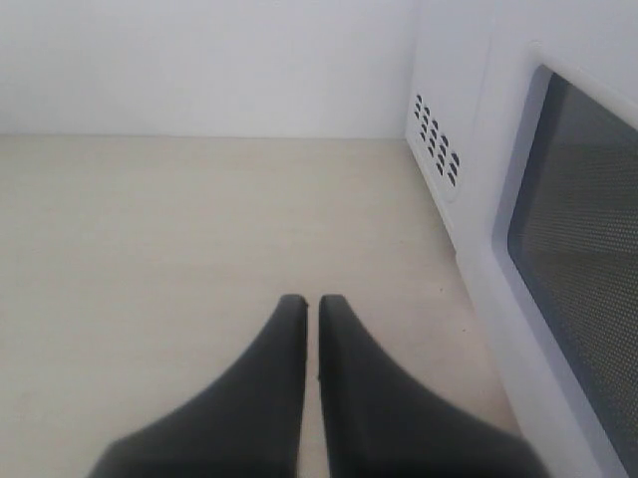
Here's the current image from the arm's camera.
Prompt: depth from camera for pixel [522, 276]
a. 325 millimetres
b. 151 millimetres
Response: a

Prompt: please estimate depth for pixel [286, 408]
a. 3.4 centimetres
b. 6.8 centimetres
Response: b

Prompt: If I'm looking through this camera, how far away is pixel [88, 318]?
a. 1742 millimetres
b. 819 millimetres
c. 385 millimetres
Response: c

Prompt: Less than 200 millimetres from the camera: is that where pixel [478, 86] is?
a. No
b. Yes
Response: a

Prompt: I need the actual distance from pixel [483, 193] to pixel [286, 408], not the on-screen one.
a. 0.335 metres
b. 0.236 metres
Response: a

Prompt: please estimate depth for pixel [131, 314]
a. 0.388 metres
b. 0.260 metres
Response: a

